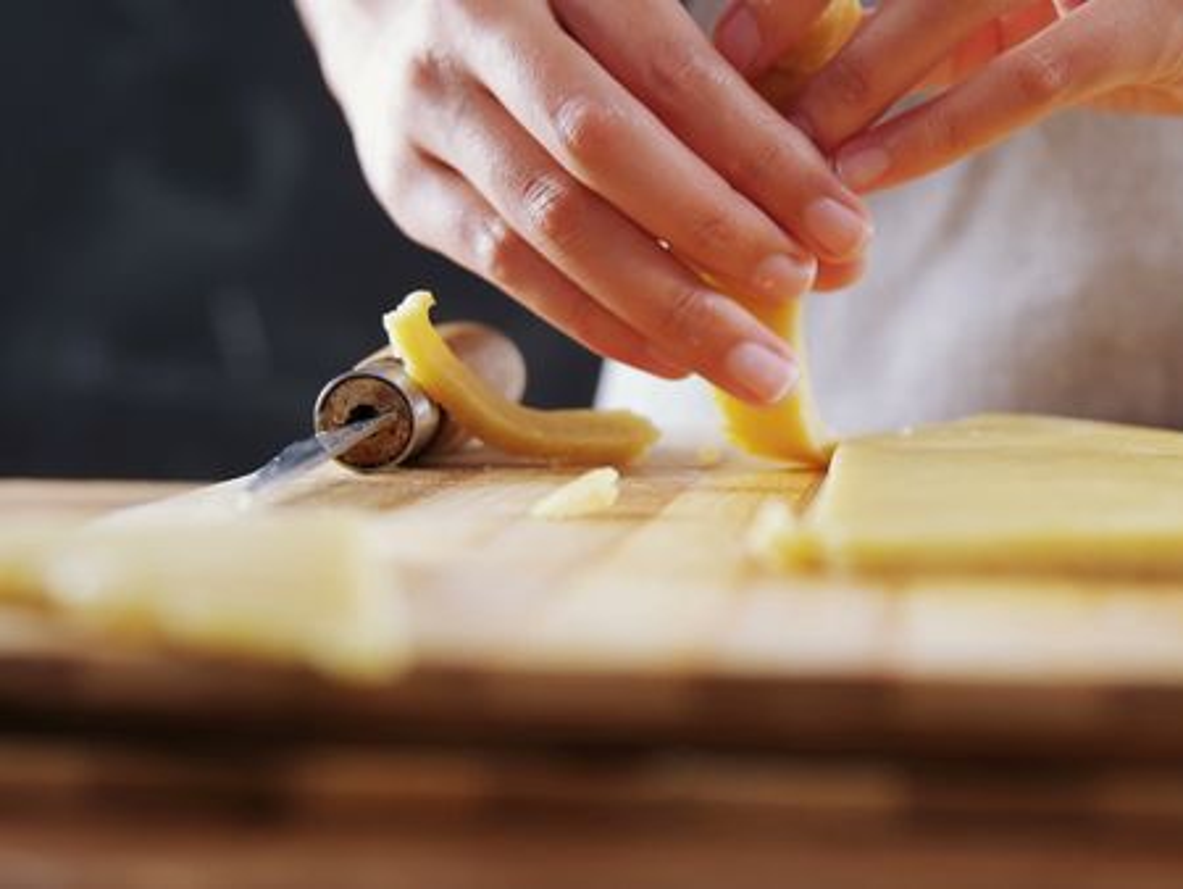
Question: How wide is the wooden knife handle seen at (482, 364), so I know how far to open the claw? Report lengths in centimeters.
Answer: It measures about 2.1 centimeters.

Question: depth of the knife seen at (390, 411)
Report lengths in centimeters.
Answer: Its depth is about 48.5 centimeters.

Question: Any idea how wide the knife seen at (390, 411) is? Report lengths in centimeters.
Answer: Just about 2.1 centimeters.

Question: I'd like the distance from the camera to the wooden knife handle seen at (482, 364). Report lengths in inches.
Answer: Maybe 21.0 inches.

